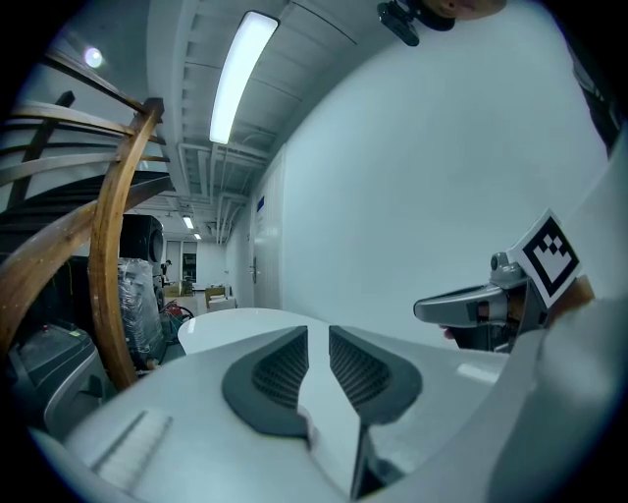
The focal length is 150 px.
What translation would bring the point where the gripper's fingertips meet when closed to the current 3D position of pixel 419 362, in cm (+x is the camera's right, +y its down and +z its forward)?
(23.5, 20.3, 15.5)

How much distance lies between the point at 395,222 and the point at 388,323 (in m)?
0.321

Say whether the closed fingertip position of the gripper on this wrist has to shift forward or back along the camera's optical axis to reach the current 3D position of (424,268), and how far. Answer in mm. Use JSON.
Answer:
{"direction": "forward", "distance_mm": 243}

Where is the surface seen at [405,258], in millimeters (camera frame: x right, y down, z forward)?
(259, 14, 397)

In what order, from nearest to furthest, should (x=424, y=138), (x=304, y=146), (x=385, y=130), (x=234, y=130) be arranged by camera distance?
(x=424, y=138) < (x=385, y=130) < (x=304, y=146) < (x=234, y=130)

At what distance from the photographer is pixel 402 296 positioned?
1.300 feet

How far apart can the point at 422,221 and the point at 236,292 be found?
11.681ft

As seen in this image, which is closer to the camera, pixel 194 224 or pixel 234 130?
pixel 234 130

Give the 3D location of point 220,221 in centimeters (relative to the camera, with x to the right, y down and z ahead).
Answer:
(-215.5, -72.4, 294.2)

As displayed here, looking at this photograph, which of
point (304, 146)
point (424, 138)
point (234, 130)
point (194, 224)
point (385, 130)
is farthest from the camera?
point (194, 224)

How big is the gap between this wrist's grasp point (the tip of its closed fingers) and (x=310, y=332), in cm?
51.2

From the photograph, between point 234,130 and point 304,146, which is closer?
point 304,146

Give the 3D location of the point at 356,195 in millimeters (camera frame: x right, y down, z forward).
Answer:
(155, -225, 546)

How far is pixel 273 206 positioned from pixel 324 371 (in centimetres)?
123.8

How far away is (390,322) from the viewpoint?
419 mm

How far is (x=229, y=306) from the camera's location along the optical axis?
306.1 cm

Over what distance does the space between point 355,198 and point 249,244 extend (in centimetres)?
162.5

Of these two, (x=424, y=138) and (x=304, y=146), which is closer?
(x=424, y=138)

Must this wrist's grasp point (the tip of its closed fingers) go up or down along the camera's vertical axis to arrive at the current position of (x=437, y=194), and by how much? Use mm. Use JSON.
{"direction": "up", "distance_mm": 215}

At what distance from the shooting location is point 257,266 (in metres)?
1.615

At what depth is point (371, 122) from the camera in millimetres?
469

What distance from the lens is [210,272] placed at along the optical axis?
3290 mm

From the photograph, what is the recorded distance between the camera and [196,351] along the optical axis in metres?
0.345

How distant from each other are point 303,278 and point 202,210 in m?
3.096

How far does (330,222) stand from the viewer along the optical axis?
0.663 meters

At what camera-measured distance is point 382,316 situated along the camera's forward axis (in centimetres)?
44.2

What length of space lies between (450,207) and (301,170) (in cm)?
85.2
